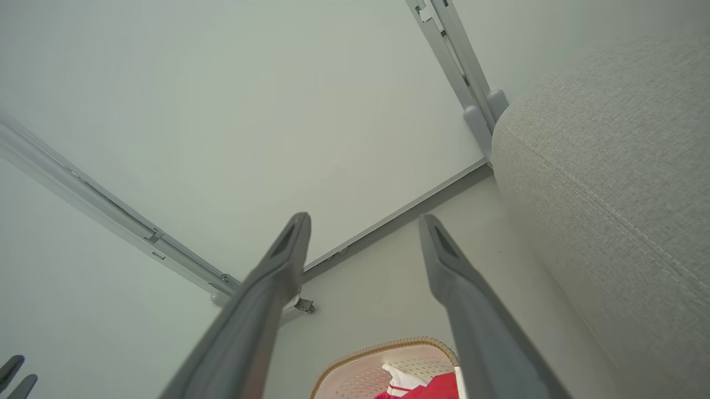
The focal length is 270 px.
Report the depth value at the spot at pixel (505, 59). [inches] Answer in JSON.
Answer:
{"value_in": 24.6}
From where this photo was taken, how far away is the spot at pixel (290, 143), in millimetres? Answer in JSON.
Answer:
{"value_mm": 725}
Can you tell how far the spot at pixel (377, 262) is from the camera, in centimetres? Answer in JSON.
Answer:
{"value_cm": 85.2}
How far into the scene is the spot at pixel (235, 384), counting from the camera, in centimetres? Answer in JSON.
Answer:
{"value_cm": 5.3}
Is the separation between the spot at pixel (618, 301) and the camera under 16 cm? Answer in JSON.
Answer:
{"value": false}
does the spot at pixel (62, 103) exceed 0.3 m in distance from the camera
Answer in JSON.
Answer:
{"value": true}
